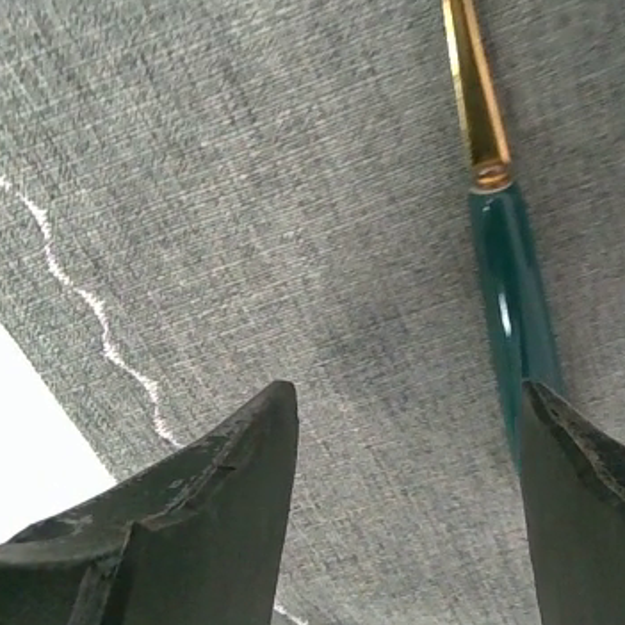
how far ahead along the gripper direction is the dark green utensil handle at (520,330)
Approximately 16mm.
State the lateral offset of the dark green utensil handle at (520,330) with respect to the gripper tips.
26mm to the right.
